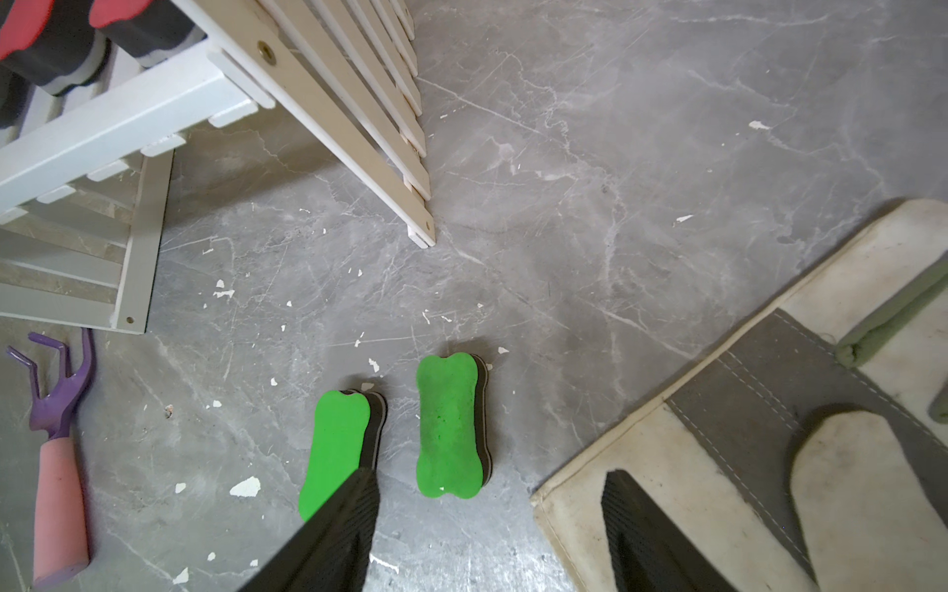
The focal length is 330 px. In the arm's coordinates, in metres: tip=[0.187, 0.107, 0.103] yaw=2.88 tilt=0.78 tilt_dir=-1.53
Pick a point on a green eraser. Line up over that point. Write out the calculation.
Green eraser: pixel (455, 465)
Where the gripper would land: (536, 443)
Gap right in the picture ≈ -0.041 m
Gap up in the picture ≈ -0.010 m
Picture right, in the arm's axes = (cos(yaw), sin(yaw)) = (cos(2.88), sin(2.88)) = (-0.966, 0.259)
Picture up, in the arm's axes = (-sin(yaw), cos(yaw)) = (-0.259, -0.966)
Move = gap right × picture right + gap up × picture up = -0.041 × (-0.966, 0.259) + (-0.010) × (-0.259, -0.966) = (0.042, -0.001) m
Goal = tip + move = (0.187, 0.107) + (0.042, -0.001) = (0.229, 0.106) m
Distance to move = √(0.042² + (-0.001)²) = 0.042 m
Lined up already (within 0.02 m)? 0.042 ≥ 0.02, so no
